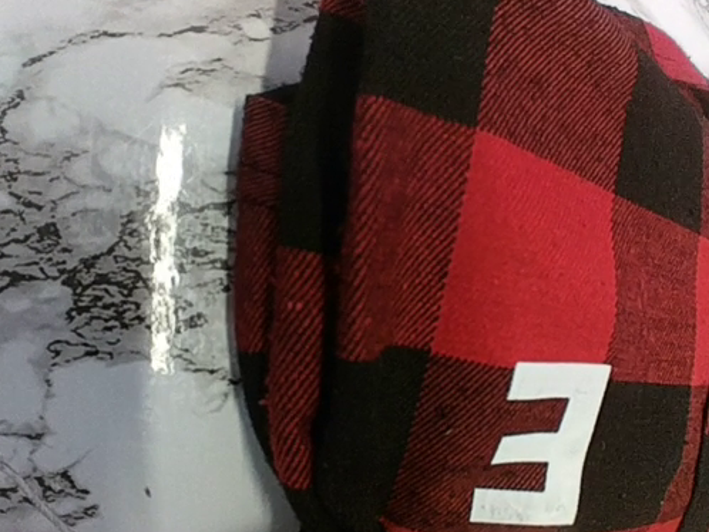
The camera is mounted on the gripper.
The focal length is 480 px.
the flannel shirt at (516, 228) camera distance (centimeters): 7.9
pixel (548, 278) range from camera (centimeters): 8.2
line length pixel (229, 6) to the flannel shirt at (516, 228) (centimeters): 7.1
depth at pixel (454, 461) (centimeters): 8.3
